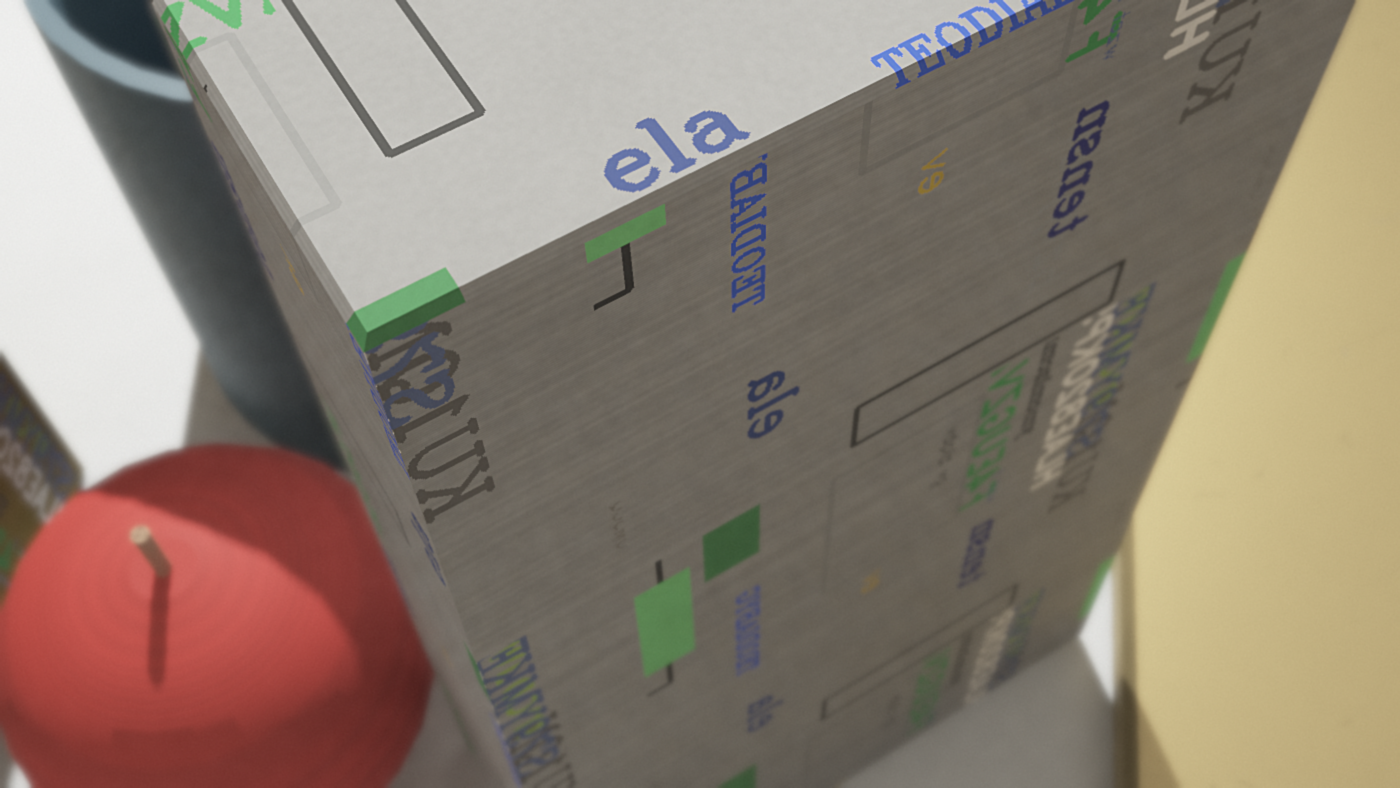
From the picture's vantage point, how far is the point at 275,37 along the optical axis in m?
0.122

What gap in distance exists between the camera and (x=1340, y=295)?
0.959ft

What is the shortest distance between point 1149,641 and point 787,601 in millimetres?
97

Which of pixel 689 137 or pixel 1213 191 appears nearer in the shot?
pixel 689 137

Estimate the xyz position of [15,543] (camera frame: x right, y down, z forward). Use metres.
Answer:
(-0.114, 0.025, 0.272)

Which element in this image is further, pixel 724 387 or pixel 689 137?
pixel 724 387

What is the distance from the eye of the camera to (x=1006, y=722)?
0.265 meters

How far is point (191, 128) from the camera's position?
21.4 centimetres

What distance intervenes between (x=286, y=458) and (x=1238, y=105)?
0.476 ft

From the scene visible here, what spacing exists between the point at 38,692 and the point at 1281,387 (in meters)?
0.204

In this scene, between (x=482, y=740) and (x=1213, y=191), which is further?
(x=482, y=740)

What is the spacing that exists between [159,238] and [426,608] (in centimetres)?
9.7

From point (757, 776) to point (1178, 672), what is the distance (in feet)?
0.237

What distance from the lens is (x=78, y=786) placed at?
217 mm

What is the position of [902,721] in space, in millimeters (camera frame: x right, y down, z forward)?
(31, 50, 251)

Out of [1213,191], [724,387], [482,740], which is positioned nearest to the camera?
[724,387]

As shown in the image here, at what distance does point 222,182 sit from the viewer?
0.223 metres

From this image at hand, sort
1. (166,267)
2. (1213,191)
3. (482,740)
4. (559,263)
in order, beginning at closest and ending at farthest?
(559,263)
(1213,191)
(482,740)
(166,267)

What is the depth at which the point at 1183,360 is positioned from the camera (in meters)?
0.197

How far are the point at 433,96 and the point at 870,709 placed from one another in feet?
0.468

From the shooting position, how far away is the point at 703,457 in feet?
0.479

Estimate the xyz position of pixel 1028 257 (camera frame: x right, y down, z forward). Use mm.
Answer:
(31, -13, 152)

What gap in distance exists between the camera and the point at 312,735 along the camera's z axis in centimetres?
21.9
